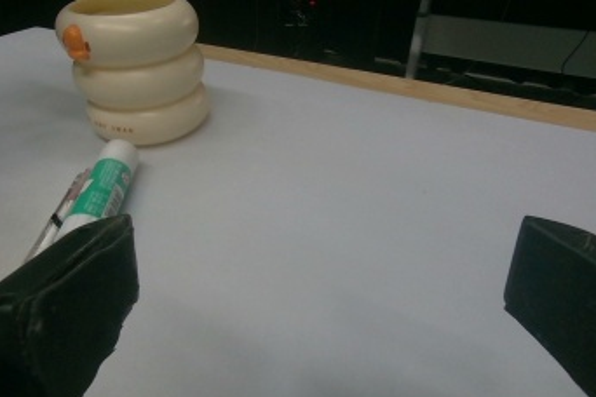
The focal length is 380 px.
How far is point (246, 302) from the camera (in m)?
0.196
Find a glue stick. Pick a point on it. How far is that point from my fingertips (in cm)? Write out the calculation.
Where the fingertips would meet: at (311, 230), depth ≈ 11.2 cm
Glue stick: at (98, 201), depth ≈ 22.3 cm
Forward = object depth − fingertip depth = 22.3 − 11.2 = 11.1 cm
Right of the fingertips ≈ -11.7 cm
Down from the fingertips ≈ -1.1 cm
Total distance = √(forward² + right² + down²) = √(11.1² + (-11.7)² + (-1.1)²) = 16.2 cm
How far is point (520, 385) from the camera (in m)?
0.162
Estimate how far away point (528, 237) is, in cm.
7.7
